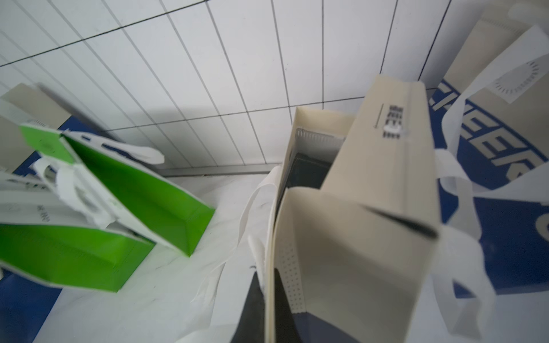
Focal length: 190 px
Not the pixel distance, the real one: how far is the spot at pixel (150,65) from the spot at pixel (157,324)? A rough figure will do. Spell it out.
Answer:
four hundred seven millimetres
please estimate depth for the spot at pixel (145,280)
A rough figure will do. Spell it out.
Answer:
three hundred eighty-one millimetres
Is the spot at pixel (450,30) located more distant from the camera compared to the spot at pixel (157,324)?
Answer:
no
What depth would a depth sensor at the camera report for the spot at pixel (91,93)? A rough figure will do. Spell it out.
Answer:
three hundred sixty-five millimetres
Figure out whether the spot at pixel (89,147) or the spot at pixel (313,97) is nearer the camera.
Answer:
the spot at pixel (89,147)
